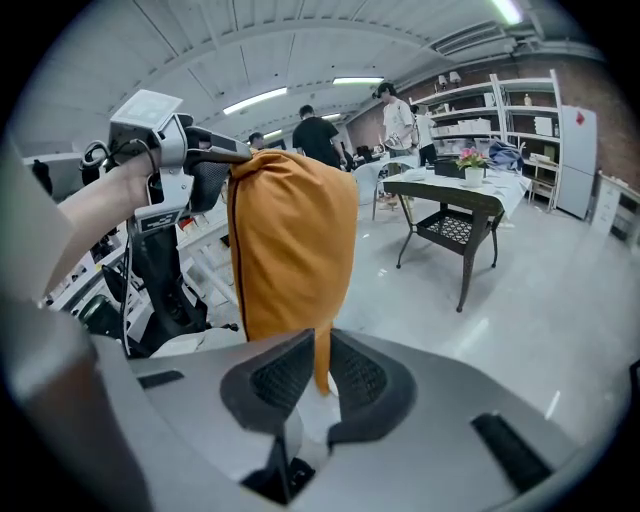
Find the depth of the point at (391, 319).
about 810 mm

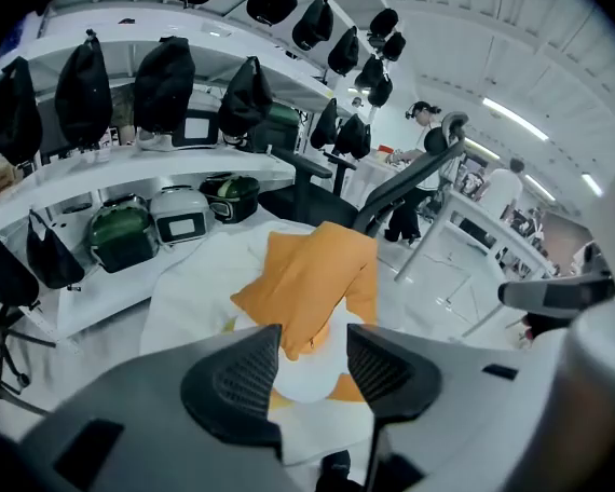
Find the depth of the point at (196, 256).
about 561 mm

